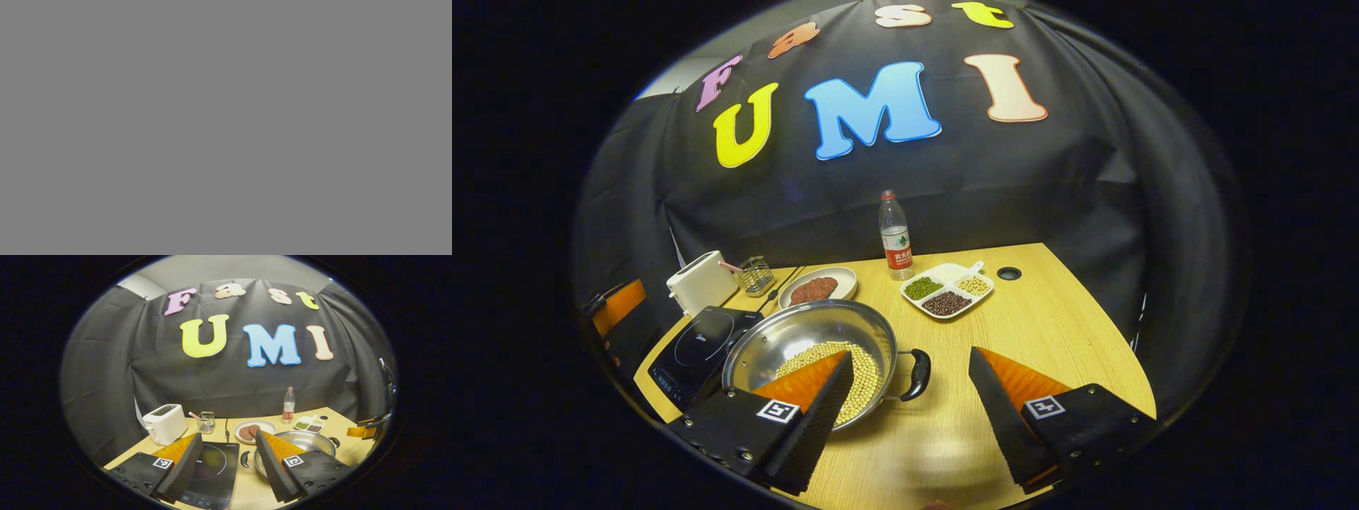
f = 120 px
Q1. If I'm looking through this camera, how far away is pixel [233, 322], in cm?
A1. 65.1

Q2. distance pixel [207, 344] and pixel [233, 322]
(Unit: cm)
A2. 24.9

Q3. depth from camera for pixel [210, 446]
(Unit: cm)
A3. 38.2

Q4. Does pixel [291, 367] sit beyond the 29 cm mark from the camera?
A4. Yes.

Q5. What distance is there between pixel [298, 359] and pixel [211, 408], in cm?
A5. 71.9

